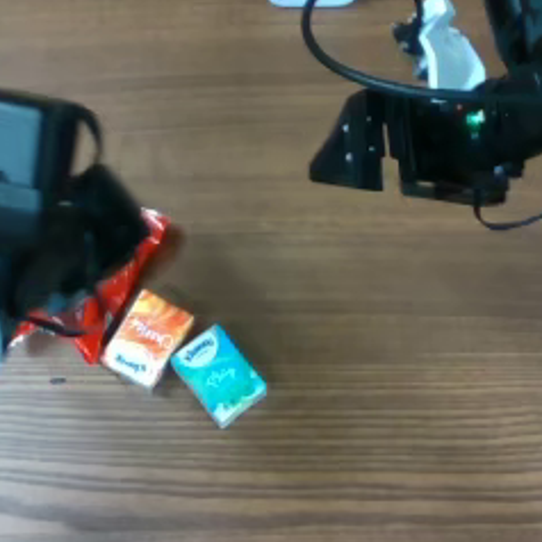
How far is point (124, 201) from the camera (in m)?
0.706
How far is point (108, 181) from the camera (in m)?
0.707
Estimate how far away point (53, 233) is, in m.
0.641
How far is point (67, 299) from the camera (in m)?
0.728
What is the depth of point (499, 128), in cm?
66.9
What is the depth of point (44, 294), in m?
0.589
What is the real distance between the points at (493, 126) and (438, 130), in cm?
4.2
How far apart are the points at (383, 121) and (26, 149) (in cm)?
24.4
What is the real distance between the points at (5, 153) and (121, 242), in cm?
13.9
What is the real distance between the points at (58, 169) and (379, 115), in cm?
21.9
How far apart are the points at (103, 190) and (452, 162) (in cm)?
23.6
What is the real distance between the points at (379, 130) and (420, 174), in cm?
4.2
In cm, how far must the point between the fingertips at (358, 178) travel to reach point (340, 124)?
8.1
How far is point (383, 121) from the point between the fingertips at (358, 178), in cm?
9.5
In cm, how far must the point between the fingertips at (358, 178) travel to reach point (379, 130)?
9.8
